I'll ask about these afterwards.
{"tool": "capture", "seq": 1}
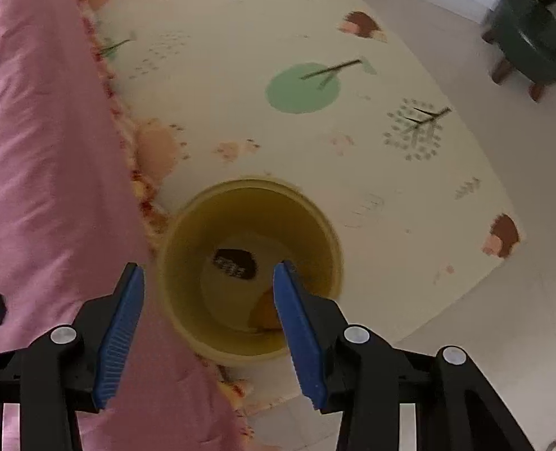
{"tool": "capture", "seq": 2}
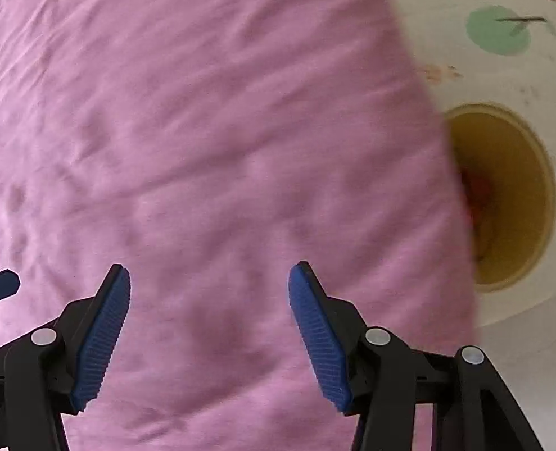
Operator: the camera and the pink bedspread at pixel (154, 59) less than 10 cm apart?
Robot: No
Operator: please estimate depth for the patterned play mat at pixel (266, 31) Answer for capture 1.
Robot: Its depth is about 92 cm.
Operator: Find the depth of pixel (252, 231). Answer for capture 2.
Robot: Approximately 26 cm.
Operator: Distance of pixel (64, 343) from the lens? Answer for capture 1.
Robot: Roughly 7 cm.
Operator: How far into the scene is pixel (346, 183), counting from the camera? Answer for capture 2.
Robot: 25 cm.
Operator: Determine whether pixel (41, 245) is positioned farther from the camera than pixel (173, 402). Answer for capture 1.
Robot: No
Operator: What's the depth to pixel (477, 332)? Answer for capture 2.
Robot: It's about 24 cm away.
